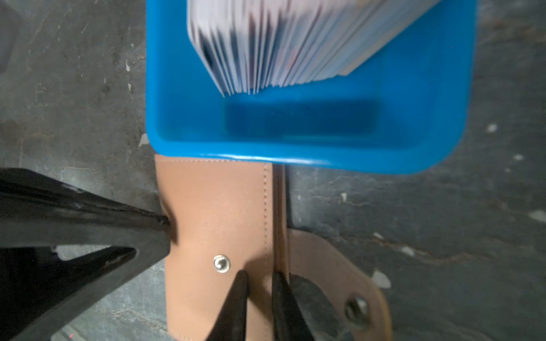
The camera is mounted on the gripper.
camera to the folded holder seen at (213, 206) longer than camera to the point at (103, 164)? no
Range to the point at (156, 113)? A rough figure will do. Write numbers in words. eight centimetres
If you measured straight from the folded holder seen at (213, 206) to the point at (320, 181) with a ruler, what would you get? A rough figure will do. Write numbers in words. six centimetres
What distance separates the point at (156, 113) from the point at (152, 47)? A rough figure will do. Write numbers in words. two centimetres
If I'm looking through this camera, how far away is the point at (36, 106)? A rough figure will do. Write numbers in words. twenty centimetres
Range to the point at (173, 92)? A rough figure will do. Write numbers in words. eight centimetres
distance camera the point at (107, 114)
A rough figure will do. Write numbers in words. fifteen centimetres
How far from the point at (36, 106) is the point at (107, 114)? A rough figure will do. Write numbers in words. twelve centimetres
